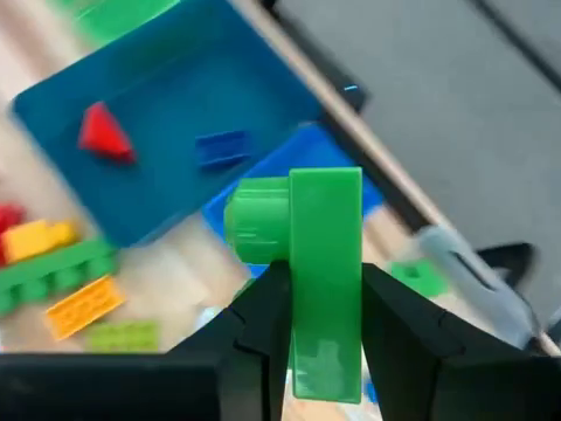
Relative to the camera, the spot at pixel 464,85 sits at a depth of 155.2 centimeters.
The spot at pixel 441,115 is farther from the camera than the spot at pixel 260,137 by 104.5 centimeters.
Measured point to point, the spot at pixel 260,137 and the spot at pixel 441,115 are 127.3 centimeters apart.
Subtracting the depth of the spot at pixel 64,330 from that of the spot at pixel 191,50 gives 10.5 centimeters.
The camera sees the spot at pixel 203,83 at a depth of 46.6 centimeters.
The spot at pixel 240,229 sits 10.4 centimeters from the camera.
